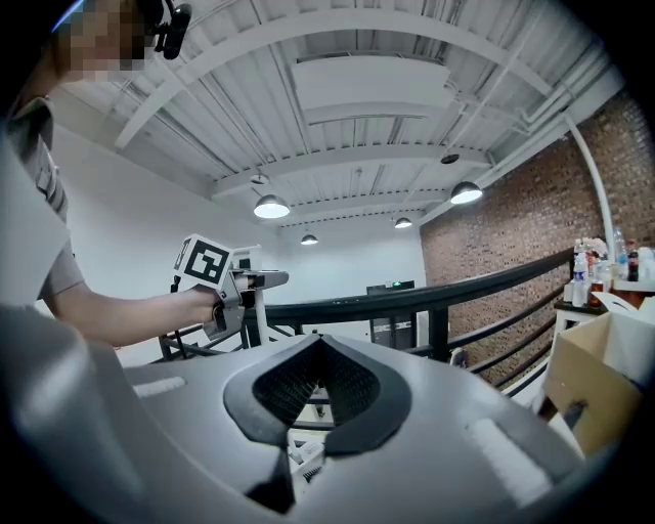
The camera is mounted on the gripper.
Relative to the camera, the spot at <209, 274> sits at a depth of 0.2 m.
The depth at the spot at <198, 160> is 1.9 m.
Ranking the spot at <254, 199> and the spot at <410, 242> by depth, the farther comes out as the spot at <410, 242>.
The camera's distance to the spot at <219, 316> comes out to 0.2 m.
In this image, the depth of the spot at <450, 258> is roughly 4.0 m.
